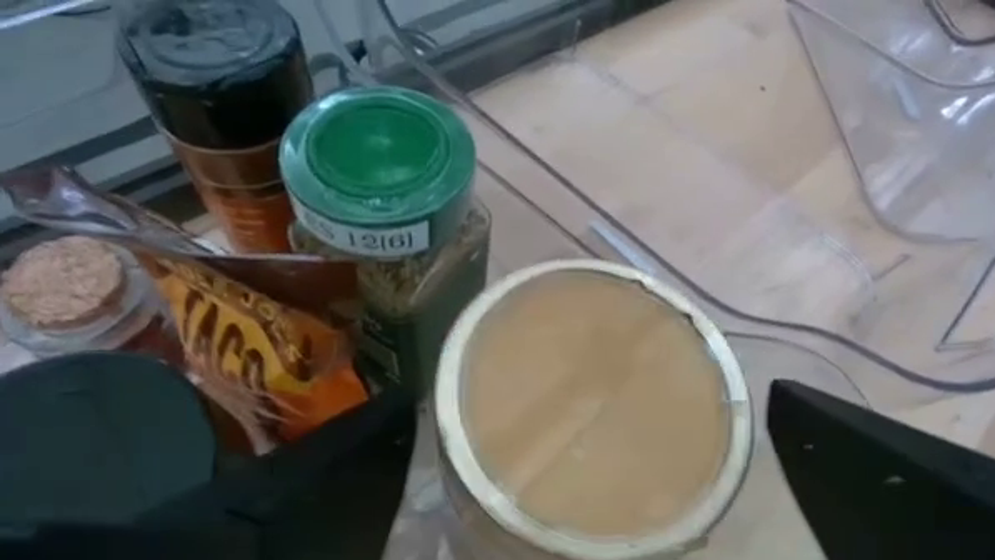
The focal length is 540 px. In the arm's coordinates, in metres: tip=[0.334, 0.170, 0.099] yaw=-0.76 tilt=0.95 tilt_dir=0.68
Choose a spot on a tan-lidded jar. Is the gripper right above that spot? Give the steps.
Tan-lidded jar: at (594, 415)
Spot straight below the gripper: (587, 399)
Offset right in the picture ~ 0.000 m
Offset up in the picture ~ -0.006 m
Picture right, in the arm's axes = (cos(yaw), sin(yaw)) = (cos(-0.76), sin(-0.76)) = (0.725, -0.689)
Picture up, in the arm's axes = (-sin(yaw), cos(yaw)) = (0.689, 0.725)
Move = offset right * picture right + offset up * picture up = 0.000 * (0.725, -0.689) + (-0.006) * (0.689, 0.725) = (-0.004, -0.004) m
Target = tip + move = (0.334, 0.170) + (-0.004, -0.004) = (0.330, 0.166) m
Distance to move = sqrt((-0.004)**2 + (-0.004)**2) = 0.006 m
Lined up (within 0.02 m)? 0.006 < 0.02, so yes
